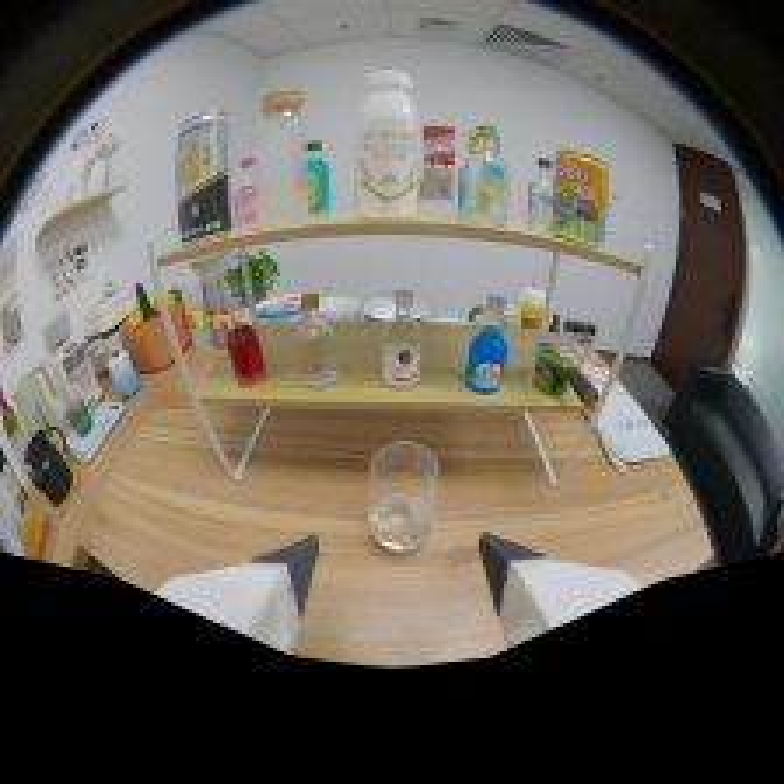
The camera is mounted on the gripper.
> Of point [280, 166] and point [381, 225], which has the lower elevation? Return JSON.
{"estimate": "point [381, 225]"}
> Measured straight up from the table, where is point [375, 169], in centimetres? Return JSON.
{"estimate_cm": 37.1}
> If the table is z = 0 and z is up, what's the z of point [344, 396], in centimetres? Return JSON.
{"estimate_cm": 15.8}
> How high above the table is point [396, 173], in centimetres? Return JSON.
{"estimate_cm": 36.8}
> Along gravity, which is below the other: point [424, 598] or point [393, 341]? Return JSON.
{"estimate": "point [424, 598]"}
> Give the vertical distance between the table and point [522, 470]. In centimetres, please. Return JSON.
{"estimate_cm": 0.0}
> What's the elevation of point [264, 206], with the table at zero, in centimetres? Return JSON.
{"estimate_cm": 34.9}
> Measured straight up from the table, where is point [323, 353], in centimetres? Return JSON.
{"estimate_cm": 20.1}
